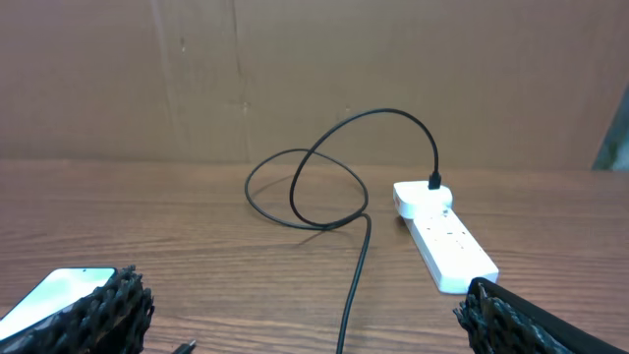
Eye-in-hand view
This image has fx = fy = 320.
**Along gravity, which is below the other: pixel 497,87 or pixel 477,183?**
Pixel 477,183

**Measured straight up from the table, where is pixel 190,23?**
Around 258 mm

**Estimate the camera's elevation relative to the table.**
Around 256 mm

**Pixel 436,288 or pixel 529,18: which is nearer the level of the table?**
Pixel 436,288

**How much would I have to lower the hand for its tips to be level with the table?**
Around 184 mm

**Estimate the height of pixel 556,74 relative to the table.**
Around 172 mm

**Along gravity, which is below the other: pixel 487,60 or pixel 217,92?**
Pixel 217,92

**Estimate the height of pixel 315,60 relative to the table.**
Around 196 mm

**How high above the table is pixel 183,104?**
Around 117 mm

